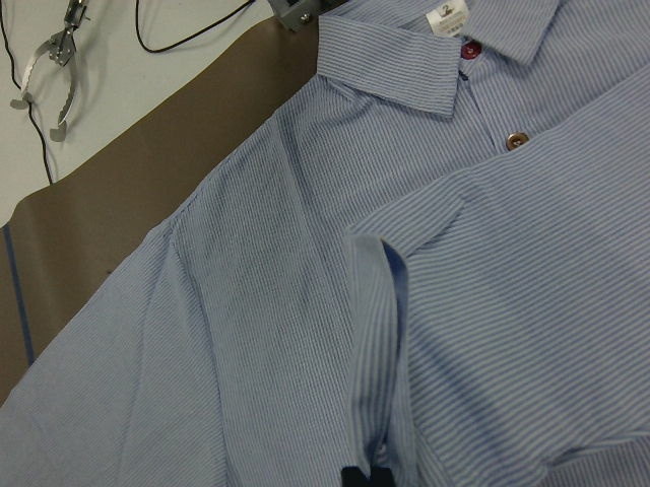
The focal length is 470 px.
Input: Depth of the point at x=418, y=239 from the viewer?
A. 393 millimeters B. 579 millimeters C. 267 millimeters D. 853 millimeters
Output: C
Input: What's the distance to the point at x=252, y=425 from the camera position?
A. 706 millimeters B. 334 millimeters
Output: B
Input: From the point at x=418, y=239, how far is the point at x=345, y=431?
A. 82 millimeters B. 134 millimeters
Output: B
